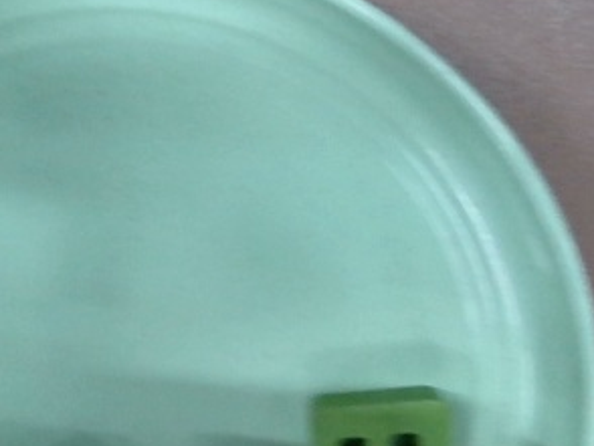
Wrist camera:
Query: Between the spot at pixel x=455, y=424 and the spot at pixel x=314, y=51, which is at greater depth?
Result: The spot at pixel x=455, y=424.
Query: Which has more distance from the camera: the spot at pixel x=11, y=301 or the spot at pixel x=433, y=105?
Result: The spot at pixel x=11, y=301.
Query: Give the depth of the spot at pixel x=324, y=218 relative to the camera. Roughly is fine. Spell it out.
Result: One hundred sixty-eight millimetres.
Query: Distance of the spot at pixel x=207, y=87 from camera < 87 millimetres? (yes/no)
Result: No.
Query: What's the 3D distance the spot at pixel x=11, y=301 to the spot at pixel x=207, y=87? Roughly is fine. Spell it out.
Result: Sixty-five millimetres.
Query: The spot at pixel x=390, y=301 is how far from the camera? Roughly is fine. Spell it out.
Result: One hundred seventy-one millimetres.
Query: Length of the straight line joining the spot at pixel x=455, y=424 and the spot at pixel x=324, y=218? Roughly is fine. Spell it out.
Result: Fifty-five millimetres.
